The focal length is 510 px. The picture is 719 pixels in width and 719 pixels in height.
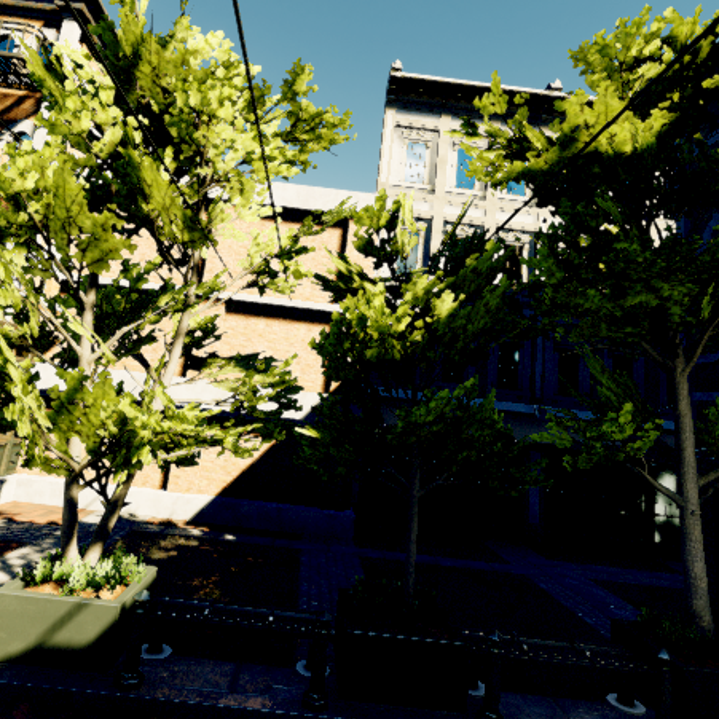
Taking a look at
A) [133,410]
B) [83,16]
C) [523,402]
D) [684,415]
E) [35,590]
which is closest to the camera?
[133,410]

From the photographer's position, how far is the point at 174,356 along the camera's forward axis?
6.64m

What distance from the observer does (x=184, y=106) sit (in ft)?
17.4

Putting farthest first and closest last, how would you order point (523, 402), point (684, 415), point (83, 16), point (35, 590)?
point (523, 402), point (83, 16), point (684, 415), point (35, 590)

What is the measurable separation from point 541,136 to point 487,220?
8.81 meters

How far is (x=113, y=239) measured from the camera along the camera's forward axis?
538 cm

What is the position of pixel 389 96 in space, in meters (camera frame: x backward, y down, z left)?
(-15.45, -8.38, -0.94)

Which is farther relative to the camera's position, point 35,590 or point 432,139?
point 432,139

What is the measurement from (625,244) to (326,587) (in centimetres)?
714

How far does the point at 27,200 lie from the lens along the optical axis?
5.24 meters

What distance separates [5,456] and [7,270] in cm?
977

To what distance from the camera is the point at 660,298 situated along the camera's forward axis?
236 inches

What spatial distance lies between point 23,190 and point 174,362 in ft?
8.79

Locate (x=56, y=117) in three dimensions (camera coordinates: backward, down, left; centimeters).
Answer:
(-501, -258, 324)

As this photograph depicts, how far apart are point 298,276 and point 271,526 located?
295 inches

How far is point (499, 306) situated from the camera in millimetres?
6554

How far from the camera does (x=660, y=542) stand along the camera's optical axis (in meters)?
15.2

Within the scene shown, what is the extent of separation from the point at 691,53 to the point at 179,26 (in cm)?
624

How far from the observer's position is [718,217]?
11.5 m

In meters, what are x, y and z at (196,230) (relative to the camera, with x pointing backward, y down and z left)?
(-5.80, -1.54, 1.93)

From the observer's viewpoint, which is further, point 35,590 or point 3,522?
point 3,522

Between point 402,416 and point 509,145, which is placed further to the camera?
point 509,145

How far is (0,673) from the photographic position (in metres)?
5.25
